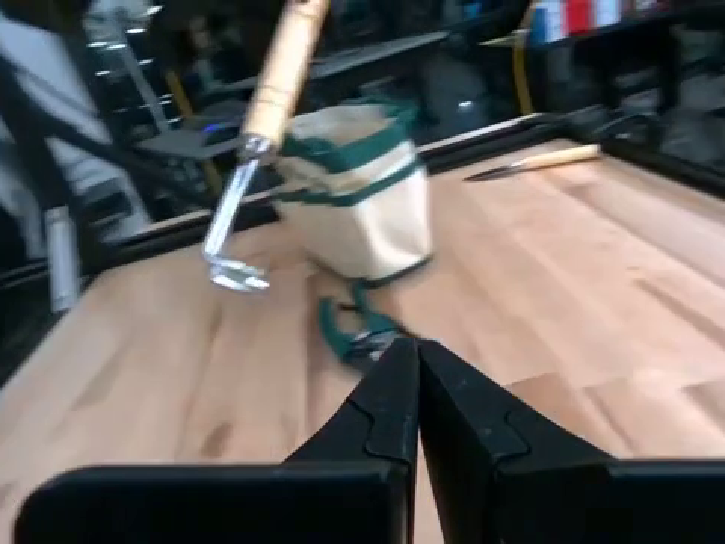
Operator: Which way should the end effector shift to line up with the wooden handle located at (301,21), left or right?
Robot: Left
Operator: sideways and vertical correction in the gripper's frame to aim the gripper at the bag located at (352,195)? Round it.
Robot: Left 3 cm; down 3 cm
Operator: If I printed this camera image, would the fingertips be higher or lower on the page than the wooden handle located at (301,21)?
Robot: Lower
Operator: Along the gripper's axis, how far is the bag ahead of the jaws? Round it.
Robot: Around 32 cm
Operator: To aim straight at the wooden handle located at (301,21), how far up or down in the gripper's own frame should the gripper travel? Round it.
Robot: Up 8 cm
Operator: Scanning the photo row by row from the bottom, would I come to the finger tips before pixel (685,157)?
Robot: Yes
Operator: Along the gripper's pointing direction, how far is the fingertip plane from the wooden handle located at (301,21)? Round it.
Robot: Around 16 cm
